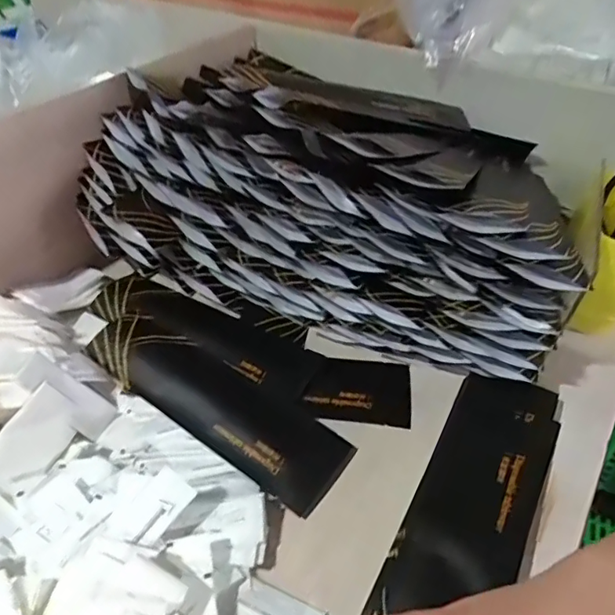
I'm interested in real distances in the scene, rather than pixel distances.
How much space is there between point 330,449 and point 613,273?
325mm

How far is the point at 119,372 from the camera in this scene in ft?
1.665

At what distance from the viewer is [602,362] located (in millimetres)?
533

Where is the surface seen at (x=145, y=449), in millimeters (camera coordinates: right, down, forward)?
(-139, 122, 453)

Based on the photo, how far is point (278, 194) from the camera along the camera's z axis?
1.716ft

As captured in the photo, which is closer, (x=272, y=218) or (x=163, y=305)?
(x=272, y=218)

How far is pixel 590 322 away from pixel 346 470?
1.008ft

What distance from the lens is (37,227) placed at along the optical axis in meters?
0.599

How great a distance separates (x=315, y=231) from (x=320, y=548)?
0.282 metres

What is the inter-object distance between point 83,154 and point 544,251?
0.490 metres

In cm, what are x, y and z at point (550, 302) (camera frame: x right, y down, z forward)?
(20.3, -0.4, 43.9)

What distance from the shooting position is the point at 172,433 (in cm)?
46.5

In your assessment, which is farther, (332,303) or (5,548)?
(332,303)

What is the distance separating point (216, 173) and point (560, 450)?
16.73 inches

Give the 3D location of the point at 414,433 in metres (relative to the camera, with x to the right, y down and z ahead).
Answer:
(0.098, 0.115, 0.480)

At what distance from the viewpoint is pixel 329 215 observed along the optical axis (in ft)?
1.649

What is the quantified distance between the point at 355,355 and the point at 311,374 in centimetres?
6.6

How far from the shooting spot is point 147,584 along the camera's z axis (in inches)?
12.82

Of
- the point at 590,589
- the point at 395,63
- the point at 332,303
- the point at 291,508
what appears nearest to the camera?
the point at 590,589

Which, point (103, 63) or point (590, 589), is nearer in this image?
point (590, 589)

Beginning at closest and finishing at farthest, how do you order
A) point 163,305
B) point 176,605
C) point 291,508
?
point 176,605 → point 291,508 → point 163,305

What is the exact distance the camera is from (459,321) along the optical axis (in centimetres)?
46.0

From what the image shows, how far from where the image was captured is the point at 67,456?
1.415ft
